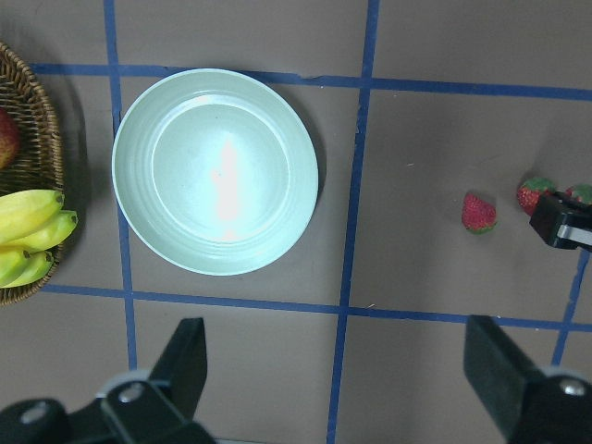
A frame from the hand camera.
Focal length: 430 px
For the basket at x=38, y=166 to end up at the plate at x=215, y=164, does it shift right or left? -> right
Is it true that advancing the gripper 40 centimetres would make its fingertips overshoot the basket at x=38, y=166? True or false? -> true
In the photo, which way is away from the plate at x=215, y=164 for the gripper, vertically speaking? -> down
